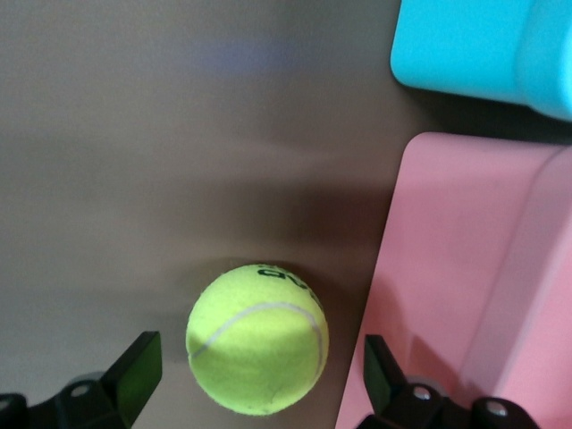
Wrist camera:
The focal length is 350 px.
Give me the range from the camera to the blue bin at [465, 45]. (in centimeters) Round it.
10 centimeters.
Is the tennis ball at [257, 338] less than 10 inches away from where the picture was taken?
Yes.
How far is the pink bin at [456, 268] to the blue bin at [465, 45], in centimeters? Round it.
7 centimeters.
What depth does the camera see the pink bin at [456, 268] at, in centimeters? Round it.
12 centimeters.
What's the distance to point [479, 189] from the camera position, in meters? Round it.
0.11 meters.
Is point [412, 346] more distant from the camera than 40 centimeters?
No.
